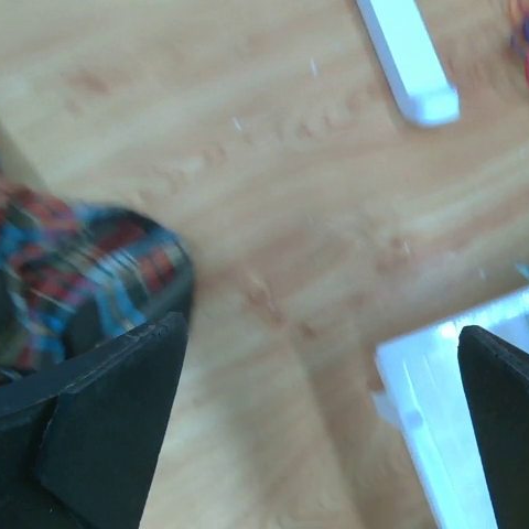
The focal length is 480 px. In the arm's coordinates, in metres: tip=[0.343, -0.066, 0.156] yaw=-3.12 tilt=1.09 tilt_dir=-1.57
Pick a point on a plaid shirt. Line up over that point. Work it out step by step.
Plaid shirt: pixel (3, 274)
Going straight down, the gripper lands at: (311, 350)
Offset right in the picture ≈ -0.152 m
Offset up in the picture ≈ 0.030 m
Picture right, in the arm's axes = (cos(yaw), sin(yaw)) = (cos(-3.12), sin(-3.12)) = (-1.000, -0.022)
Picture up, in the arm's axes = (-sin(yaw), cos(yaw)) = (0.022, -1.000)
Move = offset right × picture right + offset up × picture up = -0.152 × (-1.000, -0.022) + 0.030 × (0.022, -1.000) = (0.153, -0.027) m
Target = tip + move = (0.343, -0.066) + (0.153, -0.027) = (0.496, -0.093) m
Length of the move = √(0.153² + (-0.027)²) = 0.155 m
Already lined up (within 0.02 m)? 0.155 ≥ 0.02, so no
